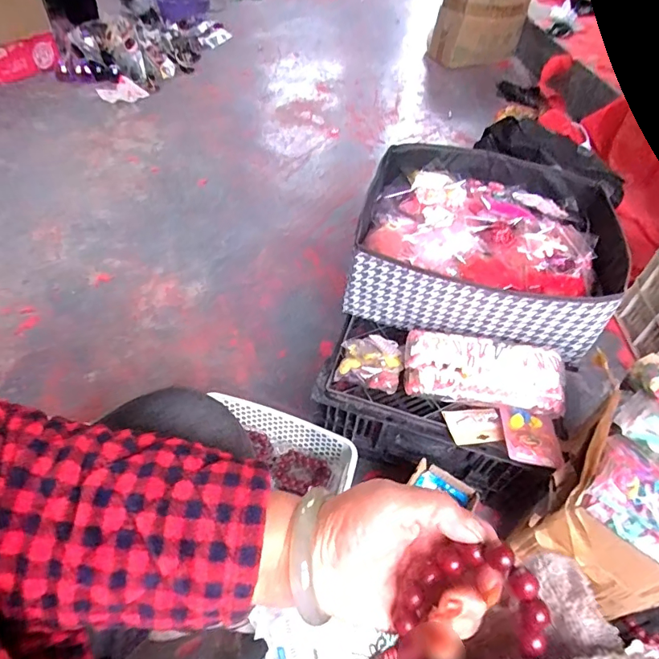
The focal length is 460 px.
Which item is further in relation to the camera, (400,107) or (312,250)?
(400,107)

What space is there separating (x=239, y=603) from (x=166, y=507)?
68 millimetres

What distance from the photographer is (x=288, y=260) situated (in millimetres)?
1210

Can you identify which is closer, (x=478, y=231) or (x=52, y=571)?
(x=52, y=571)

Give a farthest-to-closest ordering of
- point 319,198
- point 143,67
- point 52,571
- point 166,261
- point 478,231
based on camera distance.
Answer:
point 143,67, point 319,198, point 166,261, point 478,231, point 52,571

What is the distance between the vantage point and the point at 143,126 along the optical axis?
1589 mm

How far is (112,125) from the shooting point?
5.096ft

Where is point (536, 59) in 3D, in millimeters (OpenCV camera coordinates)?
(956, -1245, 2108)

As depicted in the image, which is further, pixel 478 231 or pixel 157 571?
pixel 478 231

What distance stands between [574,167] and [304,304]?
0.979 meters

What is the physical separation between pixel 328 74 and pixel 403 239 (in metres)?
1.554

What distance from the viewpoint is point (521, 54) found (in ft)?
6.848

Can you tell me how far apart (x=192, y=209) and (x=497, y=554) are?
1.202 m

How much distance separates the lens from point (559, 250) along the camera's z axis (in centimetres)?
71.4

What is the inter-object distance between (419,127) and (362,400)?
1.385 meters

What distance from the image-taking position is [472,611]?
0.785ft

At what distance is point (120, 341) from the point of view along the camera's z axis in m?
0.997

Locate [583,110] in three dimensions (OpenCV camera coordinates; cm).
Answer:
(94.9, -81.7, 170.3)

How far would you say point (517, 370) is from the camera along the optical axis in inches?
26.34

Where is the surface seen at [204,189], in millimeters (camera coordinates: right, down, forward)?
(-360, -404, 1316)

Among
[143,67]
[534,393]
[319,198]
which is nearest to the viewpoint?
[534,393]

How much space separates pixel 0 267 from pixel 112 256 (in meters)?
0.273

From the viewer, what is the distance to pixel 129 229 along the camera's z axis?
124.2 cm
